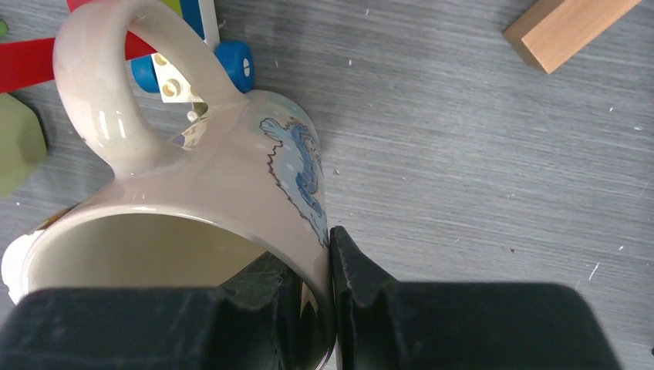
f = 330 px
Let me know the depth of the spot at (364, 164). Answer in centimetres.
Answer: The depth is 22.2 centimetres.
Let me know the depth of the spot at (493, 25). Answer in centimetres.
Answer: The depth is 17.5 centimetres.
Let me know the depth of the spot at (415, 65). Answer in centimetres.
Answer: The depth is 18.9 centimetres.
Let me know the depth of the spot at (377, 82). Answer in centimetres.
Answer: The depth is 19.5 centimetres.
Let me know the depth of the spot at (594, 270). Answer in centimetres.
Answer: The depth is 24.6 centimetres.
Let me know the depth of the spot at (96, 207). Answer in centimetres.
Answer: The depth is 7.9 centimetres.
